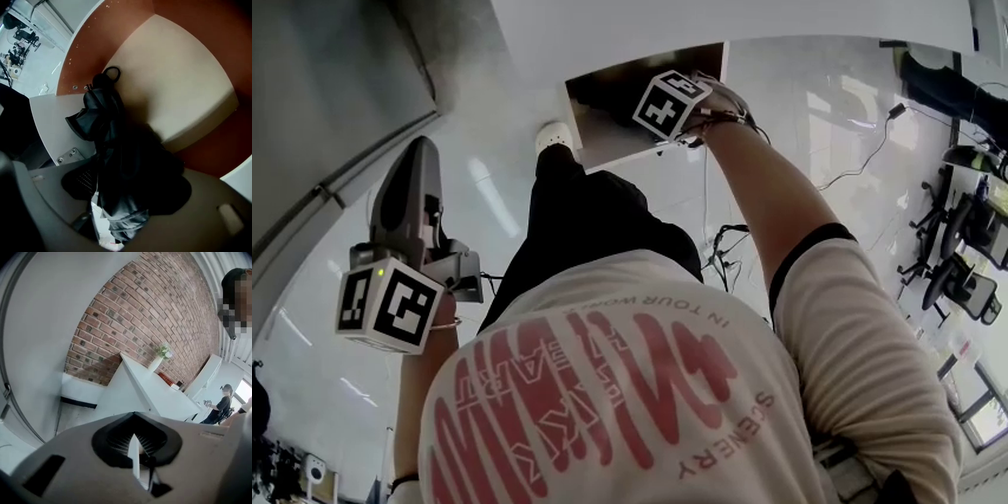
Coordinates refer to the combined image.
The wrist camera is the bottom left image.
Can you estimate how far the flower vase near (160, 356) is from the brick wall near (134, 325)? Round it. The distance from the brick wall near (134, 325) to the flower vase near (160, 356) is 36 cm.
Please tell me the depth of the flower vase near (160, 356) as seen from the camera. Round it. The distance from the camera to the flower vase near (160, 356) is 64 cm.
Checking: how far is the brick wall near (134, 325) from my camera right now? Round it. In camera coordinates, the brick wall near (134, 325) has a depth of 54 cm.
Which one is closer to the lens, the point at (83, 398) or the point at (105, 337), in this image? Of the point at (105, 337) and the point at (83, 398), the one nearer the lens is the point at (105, 337).
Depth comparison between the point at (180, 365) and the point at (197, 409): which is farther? Of the two, the point at (180, 365) and the point at (197, 409), the farther is the point at (180, 365).
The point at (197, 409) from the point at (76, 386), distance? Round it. Measured in 3D, the distance from the point at (197, 409) to the point at (76, 386) is 148 cm.
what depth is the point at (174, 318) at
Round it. The point at (174, 318) is at a depth of 56 cm.
